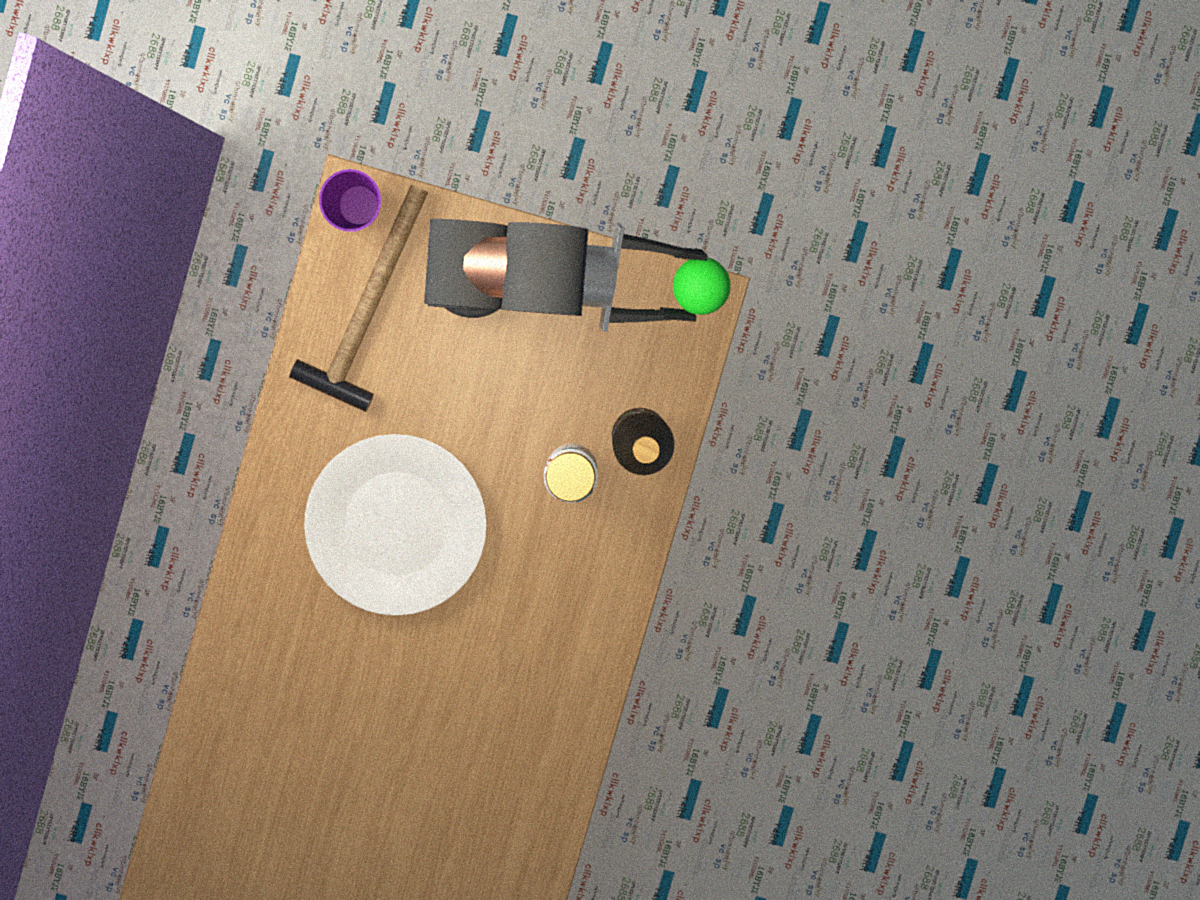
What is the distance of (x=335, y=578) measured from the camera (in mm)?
2466

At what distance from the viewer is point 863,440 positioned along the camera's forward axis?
308.9 centimetres

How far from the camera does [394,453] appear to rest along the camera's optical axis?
246.1 centimetres

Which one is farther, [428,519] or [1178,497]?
[1178,497]

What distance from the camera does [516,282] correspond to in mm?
1975

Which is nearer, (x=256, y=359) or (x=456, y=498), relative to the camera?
(x=456, y=498)

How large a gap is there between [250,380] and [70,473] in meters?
0.45

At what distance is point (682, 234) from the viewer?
3067 mm

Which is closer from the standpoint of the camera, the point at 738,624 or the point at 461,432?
the point at 461,432

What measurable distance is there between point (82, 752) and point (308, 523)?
2.989ft

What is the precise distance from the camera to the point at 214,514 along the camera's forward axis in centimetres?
309.3

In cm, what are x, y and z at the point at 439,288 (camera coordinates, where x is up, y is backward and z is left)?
(17.7, -204.4, 17.6)

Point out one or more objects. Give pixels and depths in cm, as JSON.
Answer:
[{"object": "plate", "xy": [395, 524], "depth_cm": 247.5}, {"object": "cup", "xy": [350, 200], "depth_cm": 244.9}]

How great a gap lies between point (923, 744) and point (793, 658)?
26.2 cm

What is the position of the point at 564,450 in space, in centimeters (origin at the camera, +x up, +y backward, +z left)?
(-0.1, -234.8, 4.5)

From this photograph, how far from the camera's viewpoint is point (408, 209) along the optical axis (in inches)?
95.60

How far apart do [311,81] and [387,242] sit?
0.73 meters

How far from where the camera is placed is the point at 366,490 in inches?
97.33
